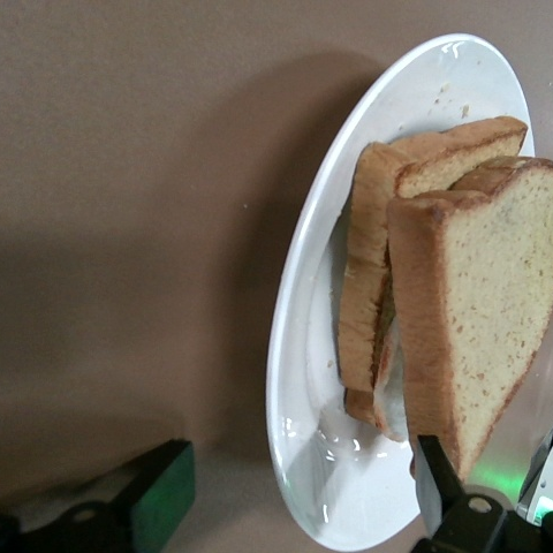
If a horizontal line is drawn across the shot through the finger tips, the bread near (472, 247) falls above it.
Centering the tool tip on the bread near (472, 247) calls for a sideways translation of 59 millimetres to the right.
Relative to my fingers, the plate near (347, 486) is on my right.
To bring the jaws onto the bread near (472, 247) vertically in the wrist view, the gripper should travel 75 millimetres up.
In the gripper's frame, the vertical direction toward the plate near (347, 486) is down.
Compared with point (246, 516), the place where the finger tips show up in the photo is higher.
